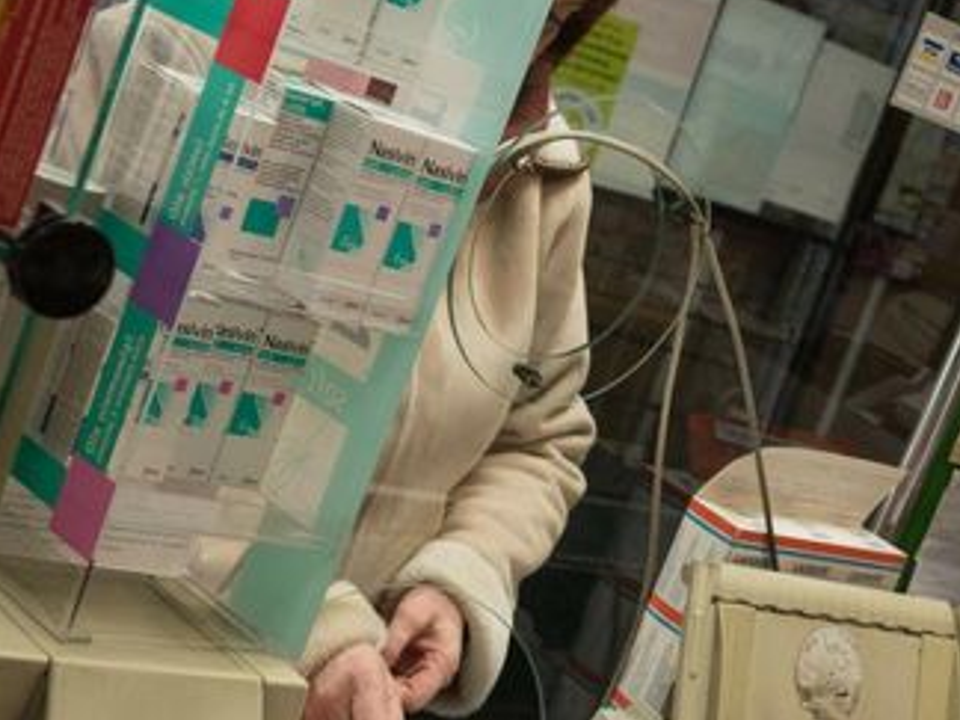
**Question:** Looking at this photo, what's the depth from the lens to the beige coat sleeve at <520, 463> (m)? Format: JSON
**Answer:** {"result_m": 2.53}

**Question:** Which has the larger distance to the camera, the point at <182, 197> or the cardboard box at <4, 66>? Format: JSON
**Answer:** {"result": "point at <182, 197>"}

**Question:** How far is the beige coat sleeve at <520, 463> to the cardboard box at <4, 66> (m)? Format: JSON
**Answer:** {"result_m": 1.11}

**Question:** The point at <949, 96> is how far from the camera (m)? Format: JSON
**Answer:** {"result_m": 2.47}

